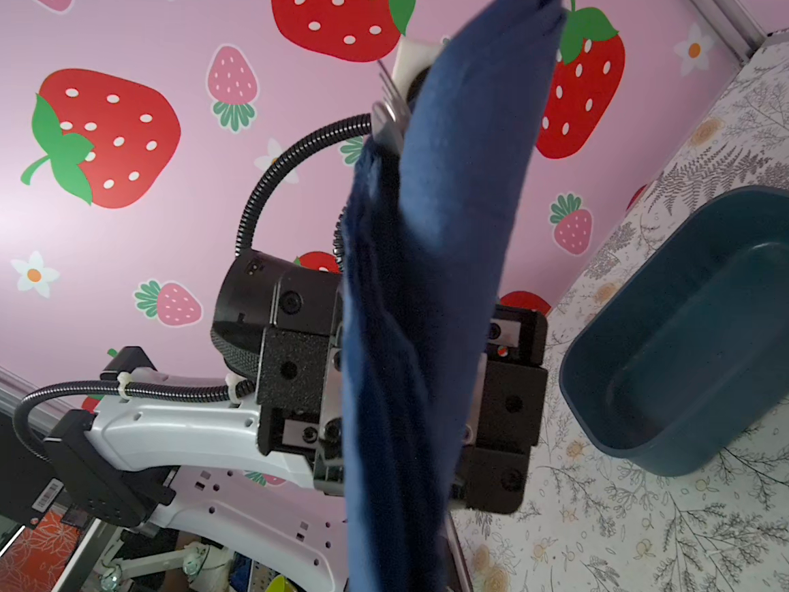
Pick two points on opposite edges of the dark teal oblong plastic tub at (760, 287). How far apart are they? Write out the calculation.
Physical size ≈ 16.7 cm
Edges: (657, 250), (782, 396)
Size in the image = sqrt((782 - 657)^2 + (396 - 250)^2) = 192 px
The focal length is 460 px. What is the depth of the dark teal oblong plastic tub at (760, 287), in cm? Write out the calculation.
Depth = focal length * physical size / size in the image = 460 * 16.7 / 192 = 40.0 cm
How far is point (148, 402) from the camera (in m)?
0.331
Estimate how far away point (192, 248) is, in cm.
67.8
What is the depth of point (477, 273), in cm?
7.8
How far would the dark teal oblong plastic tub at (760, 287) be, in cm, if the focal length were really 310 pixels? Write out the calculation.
Depth = focal length * physical size / size in the image = 310 * 16.7 / 192 = 27.0 cm
